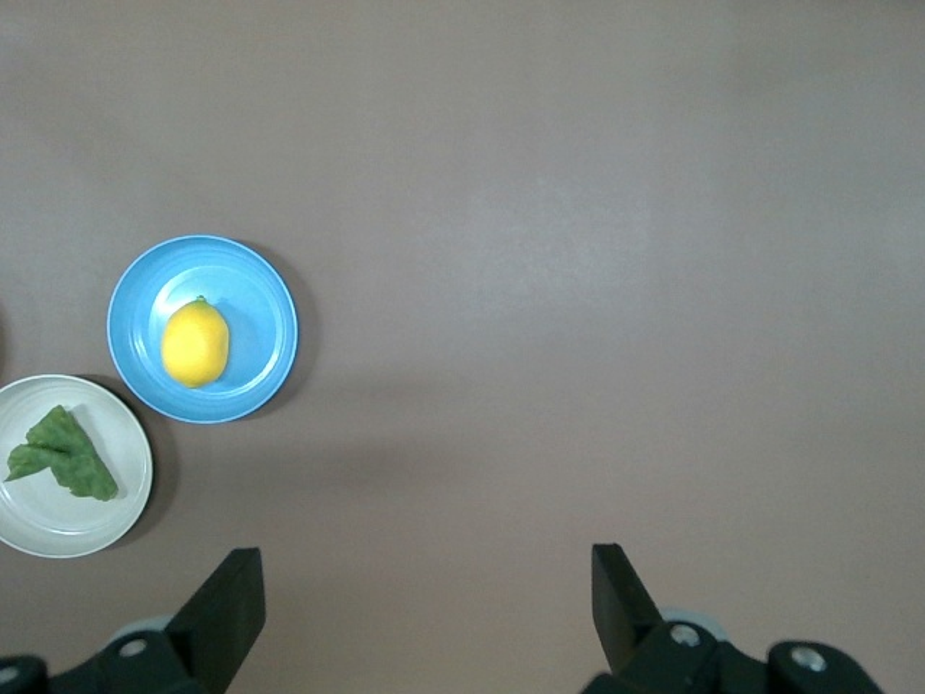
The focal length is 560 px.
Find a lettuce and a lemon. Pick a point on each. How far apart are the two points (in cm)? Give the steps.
Lettuce: pixel (62, 453), depth ~ 59.9 cm
Lemon: pixel (195, 346), depth ~ 54.5 cm
Gap in the image plane ~ 20.7 cm
Depth gap = 59.9 - 54.5 = 5.4 cm
Total distance = sqrt(gap in the image plane**2 + depth gap**2) = sqrt(20.7**2 + 5.4**2) = 21.4 cm
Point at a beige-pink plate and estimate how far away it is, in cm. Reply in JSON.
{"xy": [58, 522], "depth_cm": 61.2}
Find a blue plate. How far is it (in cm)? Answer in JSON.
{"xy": [249, 289], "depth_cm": 59.9}
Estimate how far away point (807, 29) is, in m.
0.600
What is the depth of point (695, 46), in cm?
59.9
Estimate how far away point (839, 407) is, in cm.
63.3
